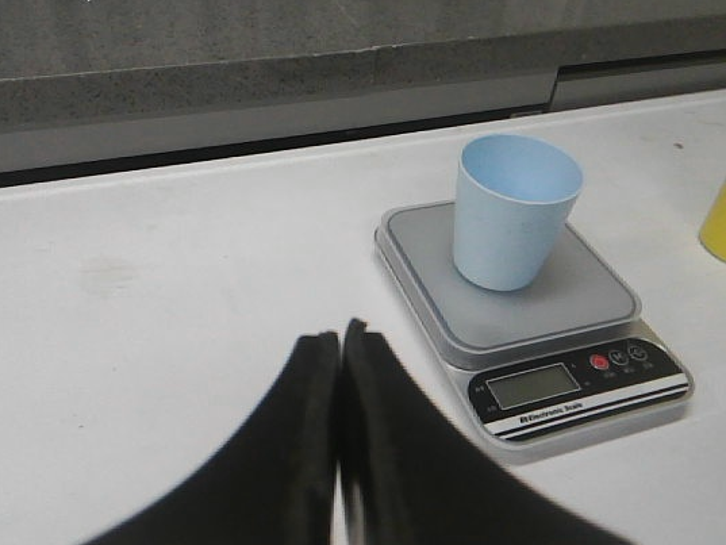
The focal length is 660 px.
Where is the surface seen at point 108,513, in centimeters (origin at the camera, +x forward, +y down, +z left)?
(35.1, 12.4, 13.2)

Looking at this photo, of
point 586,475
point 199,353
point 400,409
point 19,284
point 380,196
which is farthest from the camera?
point 380,196

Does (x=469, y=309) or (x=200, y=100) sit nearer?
(x=469, y=309)

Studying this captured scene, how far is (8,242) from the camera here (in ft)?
1.623

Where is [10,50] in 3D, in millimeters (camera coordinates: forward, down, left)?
(517, -178, 284)

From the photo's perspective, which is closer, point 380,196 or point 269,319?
point 269,319

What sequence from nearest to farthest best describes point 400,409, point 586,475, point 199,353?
1. point 400,409
2. point 586,475
3. point 199,353

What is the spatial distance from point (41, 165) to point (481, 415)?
0.415 metres

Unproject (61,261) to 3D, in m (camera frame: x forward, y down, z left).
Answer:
(0.484, -0.008, 0.222)

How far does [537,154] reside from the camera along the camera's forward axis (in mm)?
432

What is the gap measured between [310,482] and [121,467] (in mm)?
331

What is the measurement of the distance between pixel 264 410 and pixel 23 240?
47.4cm

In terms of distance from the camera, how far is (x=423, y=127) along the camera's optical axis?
26.75 inches

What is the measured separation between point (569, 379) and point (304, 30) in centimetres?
38.0

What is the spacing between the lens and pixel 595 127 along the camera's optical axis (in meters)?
0.699

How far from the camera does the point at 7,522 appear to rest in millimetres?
342

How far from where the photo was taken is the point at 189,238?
514 millimetres

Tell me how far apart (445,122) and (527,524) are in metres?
0.647

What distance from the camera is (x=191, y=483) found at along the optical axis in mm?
73

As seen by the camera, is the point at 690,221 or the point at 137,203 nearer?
the point at 137,203

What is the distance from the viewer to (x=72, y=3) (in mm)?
596

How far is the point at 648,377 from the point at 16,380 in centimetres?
38.6

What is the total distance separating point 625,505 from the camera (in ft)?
1.250
